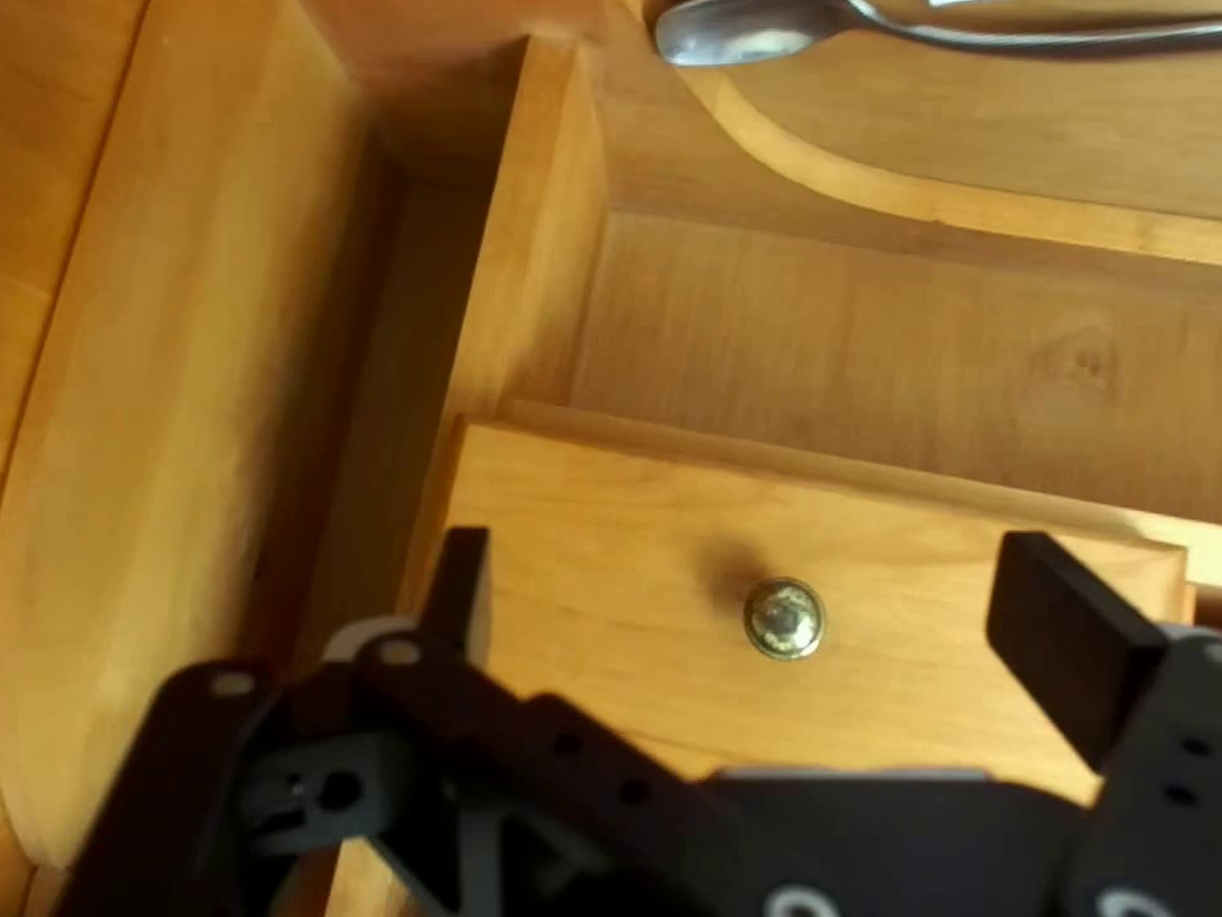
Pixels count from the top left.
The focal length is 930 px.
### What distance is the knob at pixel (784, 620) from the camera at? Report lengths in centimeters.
23.9 cm

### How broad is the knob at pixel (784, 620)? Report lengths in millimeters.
20 mm

